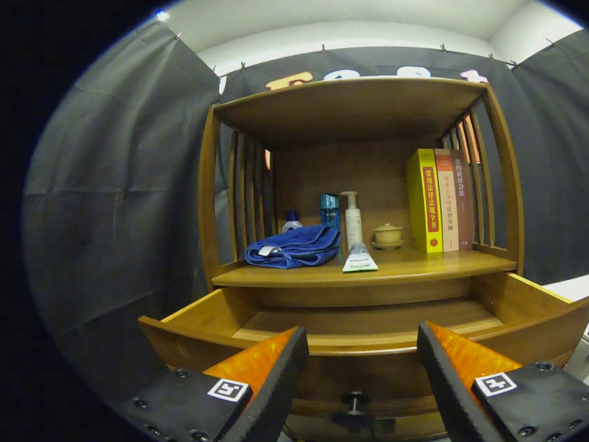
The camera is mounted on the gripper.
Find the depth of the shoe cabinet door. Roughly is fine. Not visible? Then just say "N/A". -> N/A
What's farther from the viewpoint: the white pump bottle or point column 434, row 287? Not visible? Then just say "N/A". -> The white pump bottle.
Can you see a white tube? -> Yes.
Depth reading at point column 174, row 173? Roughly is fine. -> 37 inches.
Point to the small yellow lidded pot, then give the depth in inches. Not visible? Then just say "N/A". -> column 388, row 235, 22 inches
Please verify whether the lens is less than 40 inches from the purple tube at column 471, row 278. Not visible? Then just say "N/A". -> N/A
